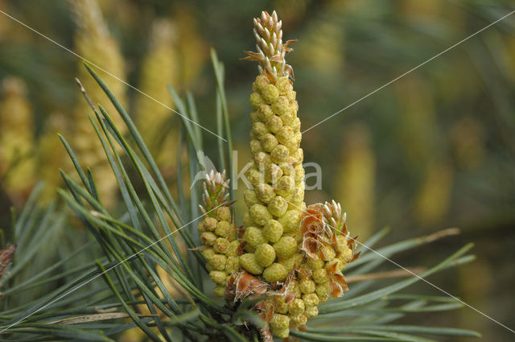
Prompt: depth of the spot at pixel (324, 219)
In centimeters, please.
Response: 12.0 cm from the camera.

Prompt: What's the distance from my viewpoint to the male pine cone seen at (276, 210)? In centimeters, please.
Response: 12.2 cm, roughly.

Prompt: How far is the spot at pixel (275, 92) away from the spot at pixel (253, 210)? In centimeters, please.
Response: Around 2.4 cm, point to point.

Prompt: In three-dimensional space, how far apart are the spot at pixel (311, 238) and the male pine cone seen at (276, 210)? In centimeters, please.
Response: Around 0.9 cm, point to point.

